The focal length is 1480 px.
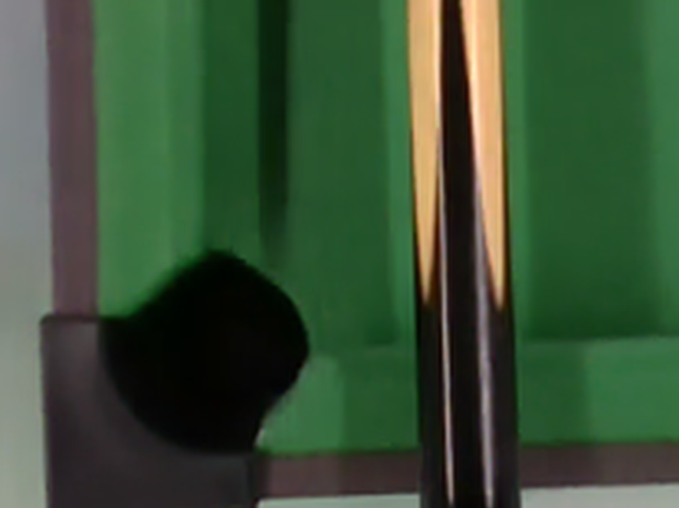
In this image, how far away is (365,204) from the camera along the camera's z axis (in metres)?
0.295

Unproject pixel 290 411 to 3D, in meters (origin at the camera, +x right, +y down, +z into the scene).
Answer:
(-0.009, 0.030, 0.285)

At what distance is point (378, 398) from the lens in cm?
28.3

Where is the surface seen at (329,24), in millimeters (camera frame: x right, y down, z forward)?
(-2, -45, 293)

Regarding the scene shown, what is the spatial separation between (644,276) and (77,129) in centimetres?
11.4

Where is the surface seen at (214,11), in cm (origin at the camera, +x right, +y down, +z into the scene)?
(-2.4, -4.7, 28.9)

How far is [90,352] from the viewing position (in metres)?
0.282

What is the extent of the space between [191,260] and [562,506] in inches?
4.73

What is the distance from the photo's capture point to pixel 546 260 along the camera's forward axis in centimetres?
29.4

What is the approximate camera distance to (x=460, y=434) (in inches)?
6.78

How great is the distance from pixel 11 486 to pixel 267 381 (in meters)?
0.098

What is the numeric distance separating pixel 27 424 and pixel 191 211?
0.331ft

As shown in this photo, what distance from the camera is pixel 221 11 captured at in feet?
0.952

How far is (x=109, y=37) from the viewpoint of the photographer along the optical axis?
0.918 feet

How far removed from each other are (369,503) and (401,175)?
10.1cm

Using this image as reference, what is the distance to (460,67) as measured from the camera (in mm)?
176

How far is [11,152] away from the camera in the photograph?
356 millimetres
